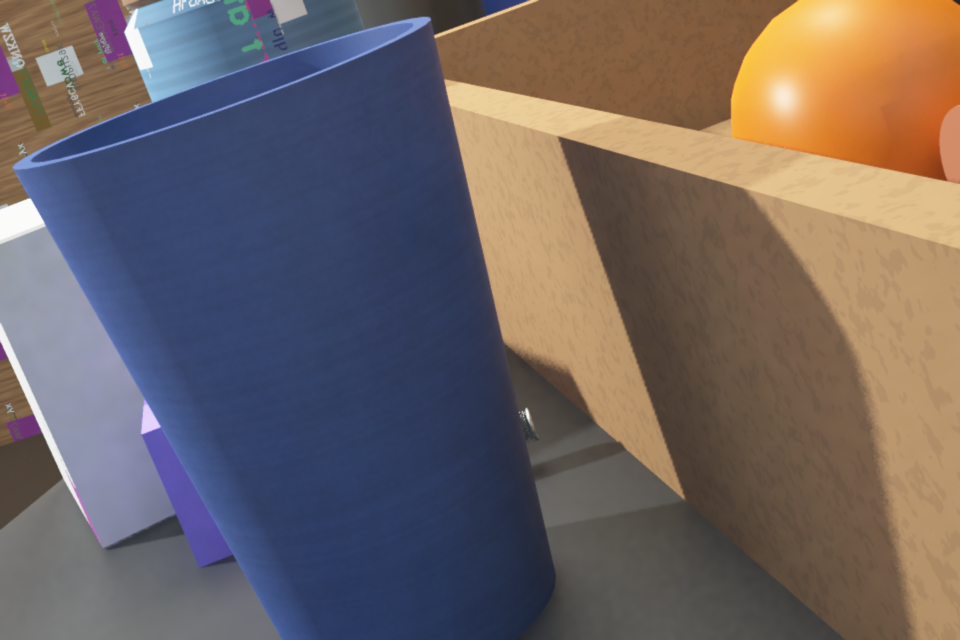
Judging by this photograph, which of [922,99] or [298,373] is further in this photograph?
[922,99]

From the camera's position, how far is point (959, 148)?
30.0 centimetres

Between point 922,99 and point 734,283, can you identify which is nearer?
point 734,283

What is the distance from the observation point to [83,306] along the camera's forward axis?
339mm

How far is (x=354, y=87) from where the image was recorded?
207mm

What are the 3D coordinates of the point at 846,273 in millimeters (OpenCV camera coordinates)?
(42, -5, 160)

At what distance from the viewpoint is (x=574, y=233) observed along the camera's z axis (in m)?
0.28

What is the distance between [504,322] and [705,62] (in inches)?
8.77

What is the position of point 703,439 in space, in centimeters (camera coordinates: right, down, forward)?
(3.9, 2.1, 24.3)

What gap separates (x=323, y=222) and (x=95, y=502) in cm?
16.8

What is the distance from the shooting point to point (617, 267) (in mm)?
254

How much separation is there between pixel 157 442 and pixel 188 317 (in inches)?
4.18

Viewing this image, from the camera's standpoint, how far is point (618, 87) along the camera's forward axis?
0.56 m

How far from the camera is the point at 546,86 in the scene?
55.1cm

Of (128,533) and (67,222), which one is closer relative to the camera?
(67,222)

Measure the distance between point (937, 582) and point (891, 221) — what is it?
4.9 cm

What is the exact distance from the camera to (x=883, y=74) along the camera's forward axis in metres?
0.31

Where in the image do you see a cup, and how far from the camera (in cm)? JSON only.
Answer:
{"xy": [317, 334], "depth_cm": 21.3}
